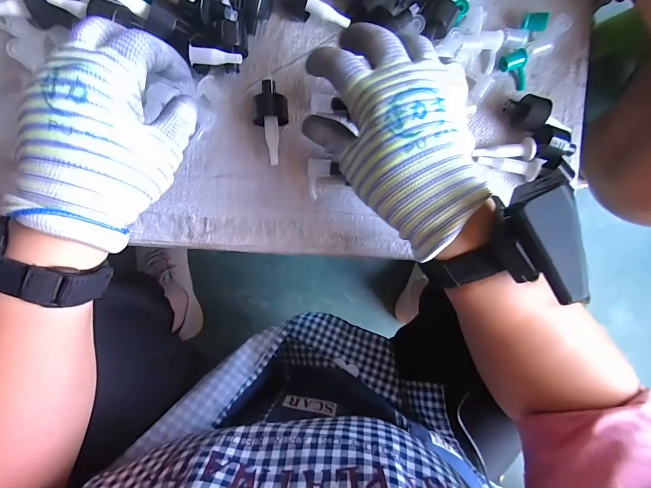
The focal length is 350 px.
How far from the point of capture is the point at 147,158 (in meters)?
0.218

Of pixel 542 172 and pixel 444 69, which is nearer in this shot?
pixel 444 69

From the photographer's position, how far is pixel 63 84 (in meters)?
0.187

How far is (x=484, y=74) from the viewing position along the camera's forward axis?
33.3 centimetres

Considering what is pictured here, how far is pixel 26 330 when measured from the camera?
0.675ft

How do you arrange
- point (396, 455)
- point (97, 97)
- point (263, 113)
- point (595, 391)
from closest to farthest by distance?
point (97, 97) → point (396, 455) → point (595, 391) → point (263, 113)

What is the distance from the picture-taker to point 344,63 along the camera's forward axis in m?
0.226

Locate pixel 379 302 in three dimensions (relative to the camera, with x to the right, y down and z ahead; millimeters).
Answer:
(117, 127, 752)

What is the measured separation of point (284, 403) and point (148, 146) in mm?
283

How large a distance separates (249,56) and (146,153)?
0.495ft

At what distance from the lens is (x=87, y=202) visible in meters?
0.198

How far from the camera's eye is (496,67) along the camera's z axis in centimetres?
33.3

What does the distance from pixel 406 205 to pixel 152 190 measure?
16.5cm

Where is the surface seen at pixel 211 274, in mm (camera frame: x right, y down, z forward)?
(-232, 61, 702)

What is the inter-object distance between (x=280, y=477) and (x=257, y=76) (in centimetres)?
31.0

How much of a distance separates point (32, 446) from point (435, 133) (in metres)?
0.325

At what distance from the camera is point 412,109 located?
0.700 feet

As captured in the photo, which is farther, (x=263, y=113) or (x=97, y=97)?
(x=263, y=113)

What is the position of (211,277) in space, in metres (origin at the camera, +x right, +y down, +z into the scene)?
(-0.231, 0.068, 0.703)

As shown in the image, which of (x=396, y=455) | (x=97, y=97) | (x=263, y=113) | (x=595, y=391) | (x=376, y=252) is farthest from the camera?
(x=376, y=252)

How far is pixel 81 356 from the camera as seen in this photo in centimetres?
23.9

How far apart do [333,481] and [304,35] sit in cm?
34.7
